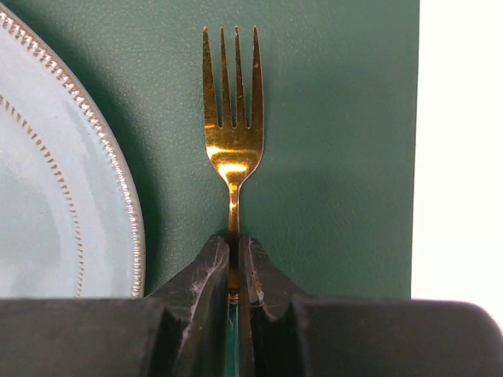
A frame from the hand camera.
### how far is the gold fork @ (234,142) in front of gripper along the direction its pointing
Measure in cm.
About 2.4 centimetres.

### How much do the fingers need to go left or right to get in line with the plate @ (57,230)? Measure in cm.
Just about 7.5 centimetres to the left.

